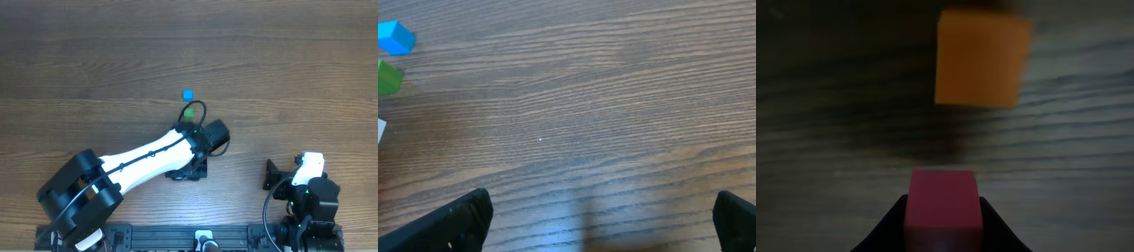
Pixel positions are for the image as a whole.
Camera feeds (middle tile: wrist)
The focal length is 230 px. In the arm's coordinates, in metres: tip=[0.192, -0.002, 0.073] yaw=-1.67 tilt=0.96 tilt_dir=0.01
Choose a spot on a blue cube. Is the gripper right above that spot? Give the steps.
Blue cube: pixel (393, 36)
Spot straight below the gripper: (617, 221)
Error right in the picture ≈ -0.261 m
Error up in the picture ≈ 0.196 m
Picture right, in the arm's axes = (cos(yaw), sin(yaw)) = (cos(-1.67), sin(-1.67)) = (-0.099, -0.995)
Picture up, in the arm's axes = (-sin(yaw), cos(yaw)) = (0.995, -0.099)
Move = error right × picture right + error up × picture up = -0.261 × (-0.099, -0.995) + 0.196 × (0.995, -0.099) = (0.221, 0.240) m
Goal = tip + move = (0.192, -0.002) + (0.221, 0.240) = (0.413, 0.238) m
Length of the move = √(0.221² + 0.240²) = 0.326 m
Lined up (within 0.02 m)? 0.326 ≥ 0.02, so no
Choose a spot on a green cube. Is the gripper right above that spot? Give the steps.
Green cube: pixel (385, 76)
Spot straight below the gripper: (617, 221)
Error right in the picture ≈ -0.249 m
Error up in the picture ≈ 0.139 m
Picture right, in the arm's axes = (cos(yaw), sin(yaw)) = (cos(-1.67), sin(-1.67)) = (-0.099, -0.995)
Picture up, in the arm's axes = (-sin(yaw), cos(yaw)) = (0.995, -0.099)
Move = error right × picture right + error up × picture up = -0.249 × (-0.099, -0.995) + 0.139 × (0.995, -0.099) = (0.163, 0.234) m
Goal = tip + move = (0.192, -0.002) + (0.163, 0.234) = (0.355, 0.232) m
Length of the move = √(0.163² + 0.234²) = 0.285 m
Lined up (within 0.02 m)? 0.285 ≥ 0.02, so no
